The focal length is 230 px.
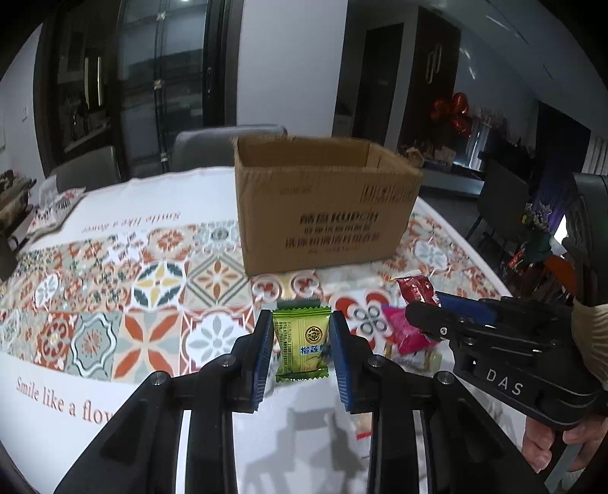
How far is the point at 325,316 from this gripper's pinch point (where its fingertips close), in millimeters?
18

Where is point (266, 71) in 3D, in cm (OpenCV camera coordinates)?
(-19.4, -104.3, 98.6)

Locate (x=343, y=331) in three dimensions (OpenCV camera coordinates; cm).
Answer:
(1.9, 3.3, 10.1)

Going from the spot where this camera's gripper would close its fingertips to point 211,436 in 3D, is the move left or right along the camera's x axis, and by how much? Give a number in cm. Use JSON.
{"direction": "left", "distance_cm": 2.3}

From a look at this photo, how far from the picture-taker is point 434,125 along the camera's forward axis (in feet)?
6.725

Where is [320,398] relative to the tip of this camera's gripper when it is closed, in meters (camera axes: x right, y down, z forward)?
(0.020, 0.103, 0.070)

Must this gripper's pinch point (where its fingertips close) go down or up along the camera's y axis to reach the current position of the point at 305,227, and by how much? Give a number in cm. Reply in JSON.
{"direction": "up", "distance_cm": 7.1}

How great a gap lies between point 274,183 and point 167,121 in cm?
144.0

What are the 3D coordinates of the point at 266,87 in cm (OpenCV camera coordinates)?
(-19.9, -96.7, 105.7)

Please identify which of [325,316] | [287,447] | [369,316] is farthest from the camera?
[369,316]

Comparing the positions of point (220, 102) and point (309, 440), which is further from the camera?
point (220, 102)

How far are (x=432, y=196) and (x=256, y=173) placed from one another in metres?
2.788

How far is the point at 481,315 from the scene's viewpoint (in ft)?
0.422

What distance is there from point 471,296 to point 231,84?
4.621 ft

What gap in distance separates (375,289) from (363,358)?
0.806 ft

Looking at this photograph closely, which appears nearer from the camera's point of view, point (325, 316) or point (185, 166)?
point (325, 316)

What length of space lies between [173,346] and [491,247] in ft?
7.718

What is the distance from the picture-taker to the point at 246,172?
8.26 inches

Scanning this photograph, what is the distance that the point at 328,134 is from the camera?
1.342m

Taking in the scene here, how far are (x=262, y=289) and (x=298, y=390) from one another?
0.455 feet

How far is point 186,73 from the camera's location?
934 millimetres

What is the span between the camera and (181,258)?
0.328m

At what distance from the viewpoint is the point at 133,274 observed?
290 mm

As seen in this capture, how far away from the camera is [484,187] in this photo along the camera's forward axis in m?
1.177

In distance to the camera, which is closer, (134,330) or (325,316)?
(325,316)

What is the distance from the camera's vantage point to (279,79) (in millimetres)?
1037

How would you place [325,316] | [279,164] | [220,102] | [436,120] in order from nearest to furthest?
[325,316], [279,164], [220,102], [436,120]
